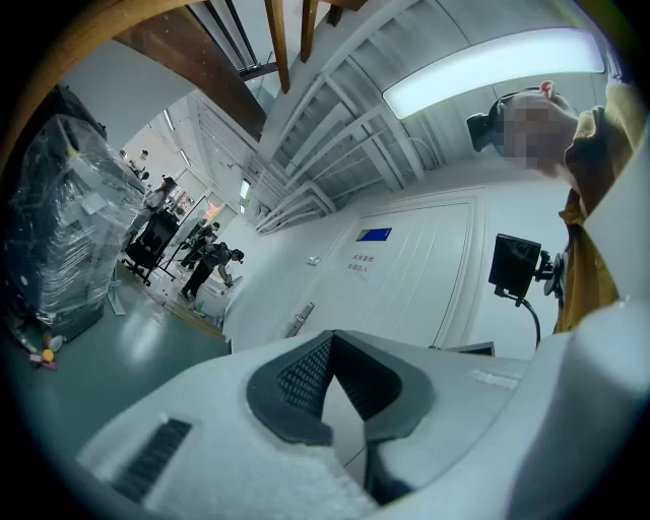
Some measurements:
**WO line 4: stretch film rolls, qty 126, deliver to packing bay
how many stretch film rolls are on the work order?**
126 rolls

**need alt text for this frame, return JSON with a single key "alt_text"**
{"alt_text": "Fisheye wrist-camera view of a workshop with a white door, exposed ceiling beams, a plastic-wrapped load and a person wearing a headset"}

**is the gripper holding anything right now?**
No, nothing visible

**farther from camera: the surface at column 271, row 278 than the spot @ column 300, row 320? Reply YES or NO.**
YES.

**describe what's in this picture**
A fisheye view from a gripper in a bright, white-walled industrial space, with a person in a yellow-brown top and a headset on the right, a plastic-wrapped stack on the left, and people working in the background.

